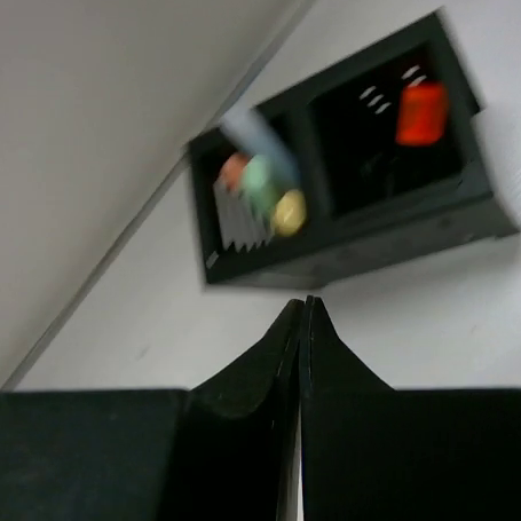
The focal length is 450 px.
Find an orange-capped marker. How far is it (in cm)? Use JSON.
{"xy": [423, 111], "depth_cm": 26.9}
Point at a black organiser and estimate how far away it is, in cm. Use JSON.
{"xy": [355, 241], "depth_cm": 24.9}
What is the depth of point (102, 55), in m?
0.38
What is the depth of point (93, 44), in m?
0.37
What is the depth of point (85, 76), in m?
0.39
